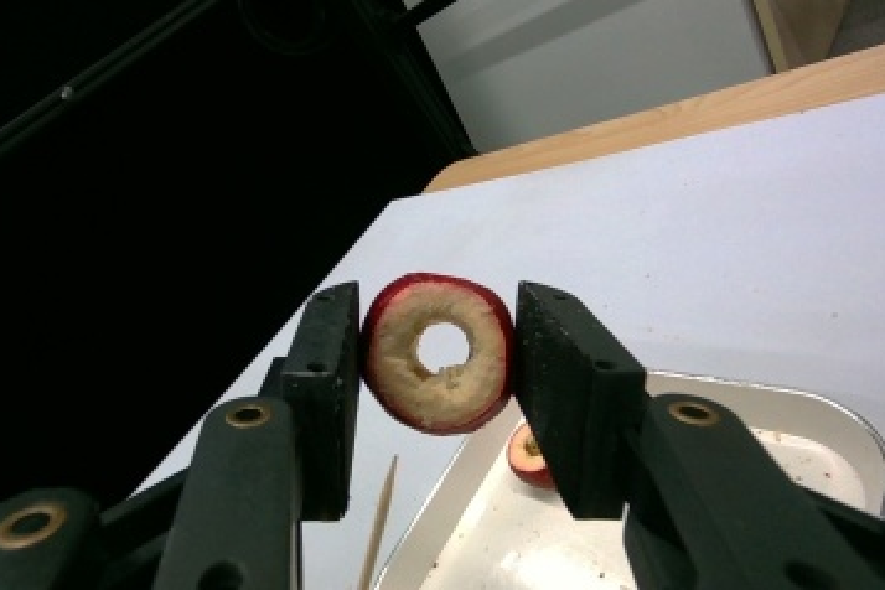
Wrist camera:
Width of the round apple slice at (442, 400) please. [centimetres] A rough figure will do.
About 2 cm across.
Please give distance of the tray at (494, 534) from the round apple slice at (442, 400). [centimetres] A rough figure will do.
Roughly 18 cm in a straight line.
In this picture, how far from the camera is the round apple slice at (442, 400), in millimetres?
I'd estimate 81 mm.
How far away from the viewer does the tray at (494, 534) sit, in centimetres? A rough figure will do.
Maybe 23 cm.
